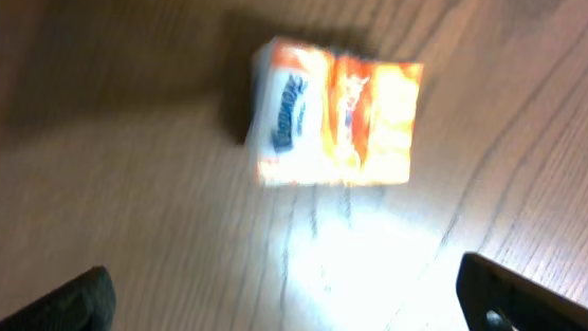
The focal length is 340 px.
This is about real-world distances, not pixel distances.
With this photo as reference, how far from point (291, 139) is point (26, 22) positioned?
0.395ft

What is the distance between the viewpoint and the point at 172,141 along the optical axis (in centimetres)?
16.1

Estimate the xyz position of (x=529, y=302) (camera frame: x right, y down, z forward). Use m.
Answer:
(0.048, 0.028, 0.071)

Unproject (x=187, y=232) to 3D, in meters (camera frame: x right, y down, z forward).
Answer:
(-0.054, 0.034, 0.172)

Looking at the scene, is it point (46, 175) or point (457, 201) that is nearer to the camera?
point (46, 175)

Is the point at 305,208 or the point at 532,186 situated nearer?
the point at 305,208

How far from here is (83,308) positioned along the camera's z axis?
78 mm

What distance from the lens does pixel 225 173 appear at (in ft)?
0.561

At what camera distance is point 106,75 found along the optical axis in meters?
0.148

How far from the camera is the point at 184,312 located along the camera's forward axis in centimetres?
17.9

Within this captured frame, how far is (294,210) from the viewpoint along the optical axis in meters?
0.184

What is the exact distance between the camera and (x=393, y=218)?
201 millimetres

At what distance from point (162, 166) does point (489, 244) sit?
0.666 ft

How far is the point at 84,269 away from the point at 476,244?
225 millimetres

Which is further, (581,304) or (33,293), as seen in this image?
(581,304)

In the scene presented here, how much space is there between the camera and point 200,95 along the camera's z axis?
160 millimetres

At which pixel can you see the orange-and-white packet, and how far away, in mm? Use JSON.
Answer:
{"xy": [335, 110], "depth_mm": 143}

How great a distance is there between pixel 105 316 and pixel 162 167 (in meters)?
0.085
